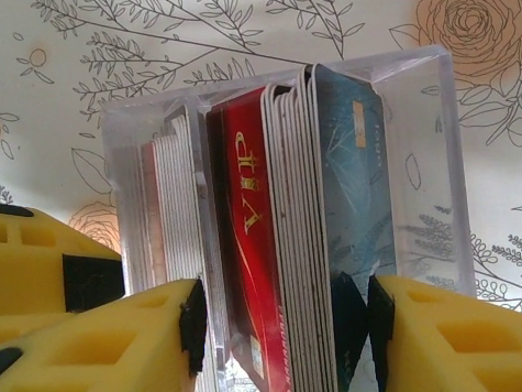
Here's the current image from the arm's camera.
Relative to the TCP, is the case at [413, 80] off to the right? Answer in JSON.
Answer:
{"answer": true}
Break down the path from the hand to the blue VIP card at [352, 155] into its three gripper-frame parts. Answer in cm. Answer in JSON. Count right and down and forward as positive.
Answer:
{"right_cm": 1.6, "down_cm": -2.4, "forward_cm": 1.9}
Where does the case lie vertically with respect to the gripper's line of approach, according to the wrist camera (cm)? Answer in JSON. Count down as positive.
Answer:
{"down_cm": -2.3}
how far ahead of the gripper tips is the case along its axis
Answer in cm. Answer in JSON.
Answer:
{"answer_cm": 7.8}
